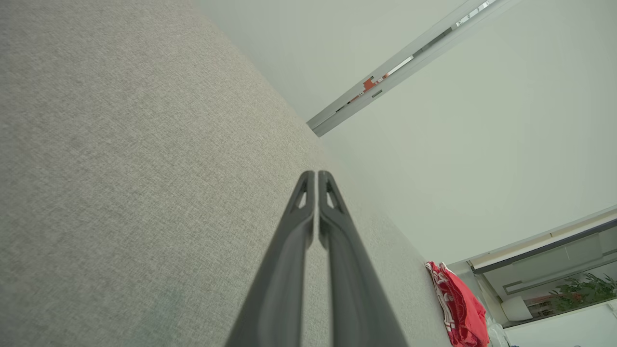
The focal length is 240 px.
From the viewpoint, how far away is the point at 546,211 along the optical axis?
35.34 inches

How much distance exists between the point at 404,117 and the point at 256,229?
0.683 m

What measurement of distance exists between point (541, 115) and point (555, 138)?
0.113m

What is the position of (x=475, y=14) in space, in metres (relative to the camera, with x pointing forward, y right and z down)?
(0.582, 0.432, -0.392)

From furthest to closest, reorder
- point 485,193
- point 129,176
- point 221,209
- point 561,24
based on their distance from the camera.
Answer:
point 485,193, point 561,24, point 221,209, point 129,176

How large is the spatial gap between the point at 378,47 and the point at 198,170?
2.085ft

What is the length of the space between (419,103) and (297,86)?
1.277 ft

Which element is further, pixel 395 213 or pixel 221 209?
pixel 395 213

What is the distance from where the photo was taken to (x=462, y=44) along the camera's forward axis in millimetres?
627

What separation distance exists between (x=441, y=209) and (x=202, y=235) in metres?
1.009

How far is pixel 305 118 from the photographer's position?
2.637 feet

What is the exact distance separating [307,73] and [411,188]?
0.587m

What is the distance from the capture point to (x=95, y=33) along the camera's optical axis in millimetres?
201

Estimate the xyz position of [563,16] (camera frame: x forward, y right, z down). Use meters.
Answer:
(0.555, 0.660, -0.386)

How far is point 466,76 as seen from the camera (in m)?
0.670

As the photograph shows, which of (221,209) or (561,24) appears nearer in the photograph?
(221,209)

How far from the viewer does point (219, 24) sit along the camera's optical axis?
66.2 cm

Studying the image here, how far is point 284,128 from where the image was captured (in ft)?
1.216

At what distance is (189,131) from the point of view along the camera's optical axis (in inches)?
8.79

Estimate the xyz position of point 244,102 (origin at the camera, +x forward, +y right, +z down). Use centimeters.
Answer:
(32.1, -8.7, -8.7)

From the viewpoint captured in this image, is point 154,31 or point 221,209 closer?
point 221,209

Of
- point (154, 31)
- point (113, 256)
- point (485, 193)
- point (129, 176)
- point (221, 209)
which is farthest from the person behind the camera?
point (485, 193)

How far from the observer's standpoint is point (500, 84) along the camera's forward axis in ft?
2.192
